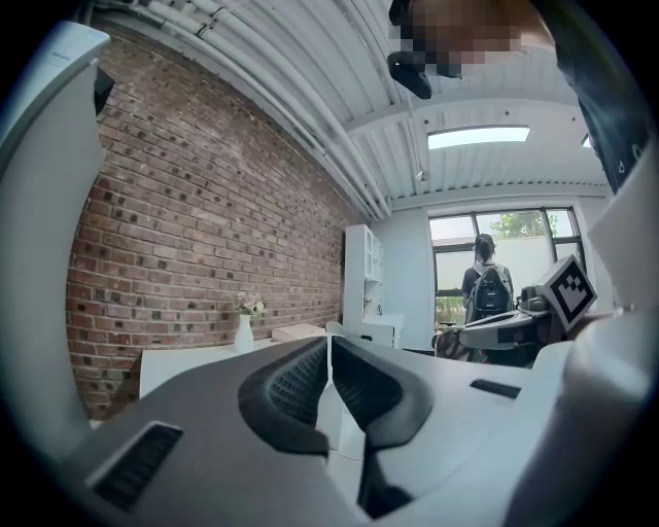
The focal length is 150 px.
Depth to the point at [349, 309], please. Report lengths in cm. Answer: ~184.0 cm
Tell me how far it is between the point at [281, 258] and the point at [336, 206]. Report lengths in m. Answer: ~1.198 m
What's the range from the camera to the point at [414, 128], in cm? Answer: ~143.9 cm
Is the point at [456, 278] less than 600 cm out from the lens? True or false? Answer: True
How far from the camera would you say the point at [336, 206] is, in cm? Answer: ~203.4 cm
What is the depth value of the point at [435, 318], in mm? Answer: ~2485 mm
